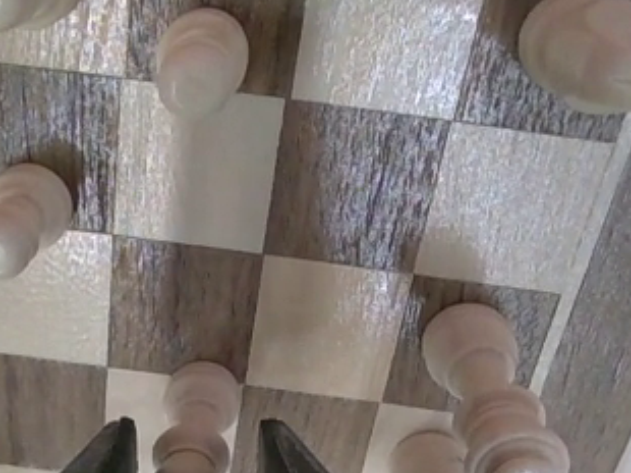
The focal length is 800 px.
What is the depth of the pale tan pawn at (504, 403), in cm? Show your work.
True span ≈ 1.4 cm
Edge pixels: (454, 427), (531, 391)
Apparent span = sqrt((531 - 454)^2 + (427 - 391)^2) = 85 px
Distance from the camera = focal length * true span / apparent span = 800 * 1.4 / 85 = 13.2 cm
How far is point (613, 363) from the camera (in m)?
0.16
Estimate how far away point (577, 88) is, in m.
0.11
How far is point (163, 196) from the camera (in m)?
0.15
